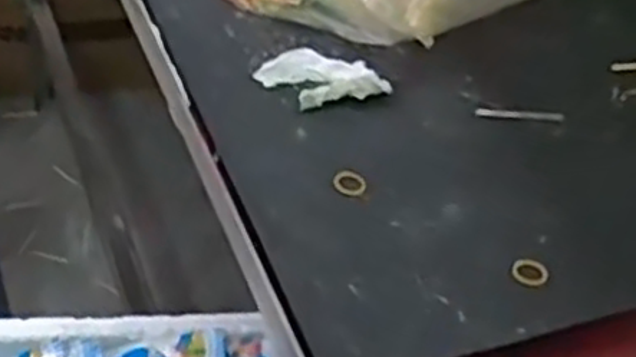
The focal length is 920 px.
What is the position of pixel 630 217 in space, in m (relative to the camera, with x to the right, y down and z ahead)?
(0.211, 0.027, 0.648)

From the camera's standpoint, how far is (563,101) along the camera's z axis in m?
0.754

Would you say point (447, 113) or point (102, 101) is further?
point (102, 101)

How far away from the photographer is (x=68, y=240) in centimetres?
148.8

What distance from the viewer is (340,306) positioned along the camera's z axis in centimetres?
54.6

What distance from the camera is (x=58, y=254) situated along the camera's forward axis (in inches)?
57.74

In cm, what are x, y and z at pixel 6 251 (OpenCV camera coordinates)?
(-50.2, 11.7, 144.5)

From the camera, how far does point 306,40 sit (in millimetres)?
778

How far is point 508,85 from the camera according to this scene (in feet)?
2.495

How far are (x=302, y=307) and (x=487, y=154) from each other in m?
0.224

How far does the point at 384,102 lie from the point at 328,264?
7.45 inches

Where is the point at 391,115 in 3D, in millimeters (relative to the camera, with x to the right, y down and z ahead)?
(55, -47, 711)

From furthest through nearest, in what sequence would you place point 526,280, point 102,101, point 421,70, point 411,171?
1. point 102,101
2. point 421,70
3. point 411,171
4. point 526,280

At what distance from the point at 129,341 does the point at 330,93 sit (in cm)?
24.3

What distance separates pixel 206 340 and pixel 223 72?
0.209 metres

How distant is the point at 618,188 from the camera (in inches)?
26.66

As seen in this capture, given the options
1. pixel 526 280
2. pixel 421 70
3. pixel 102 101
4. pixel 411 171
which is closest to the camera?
pixel 526 280

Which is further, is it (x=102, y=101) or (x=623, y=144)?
(x=102, y=101)

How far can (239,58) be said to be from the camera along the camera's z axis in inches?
29.22

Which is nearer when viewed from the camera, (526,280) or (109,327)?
(526,280)

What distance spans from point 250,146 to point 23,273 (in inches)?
36.26

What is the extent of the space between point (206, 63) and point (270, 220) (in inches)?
7.37

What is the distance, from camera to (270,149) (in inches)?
25.71
